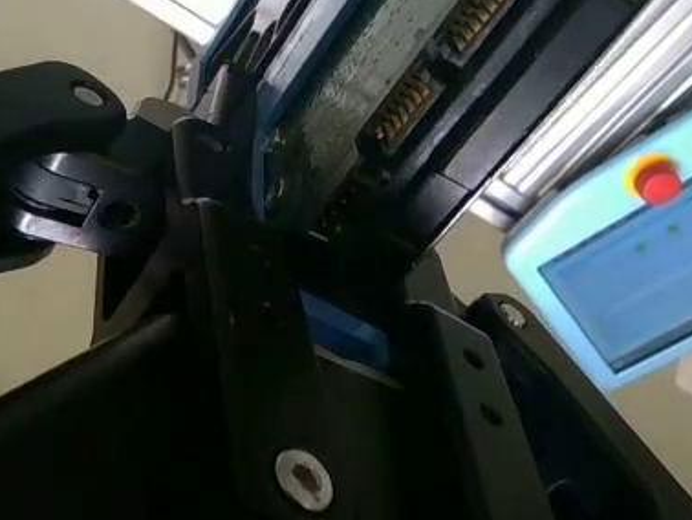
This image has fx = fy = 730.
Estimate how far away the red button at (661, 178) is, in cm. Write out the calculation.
Physical span: about 3.2 cm
Edge pixels: (643, 198), (675, 165)
Span in the image = sqrt((675 - 643)^2 + (198 - 165)^2) = 46 px
Distance from the camera = focal length * physical span / span in the image = 730 * 3.2 / 46 = 50.8 cm
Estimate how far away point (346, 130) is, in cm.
11.5
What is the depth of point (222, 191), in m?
0.110
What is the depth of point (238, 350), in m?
0.079
